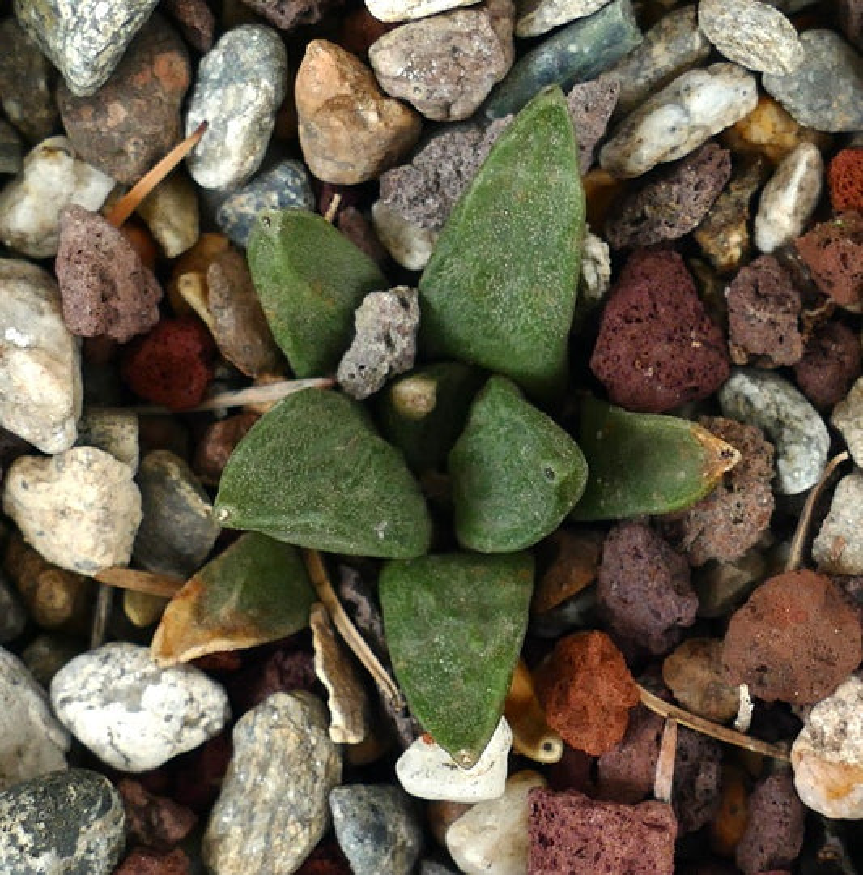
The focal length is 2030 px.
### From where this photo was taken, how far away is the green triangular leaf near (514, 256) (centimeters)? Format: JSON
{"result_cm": 11.2}

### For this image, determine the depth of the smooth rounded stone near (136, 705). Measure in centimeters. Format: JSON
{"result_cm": 11.5}

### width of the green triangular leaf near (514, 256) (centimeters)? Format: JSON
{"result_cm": 0.8}

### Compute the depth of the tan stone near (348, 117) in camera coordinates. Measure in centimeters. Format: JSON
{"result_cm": 11.6}

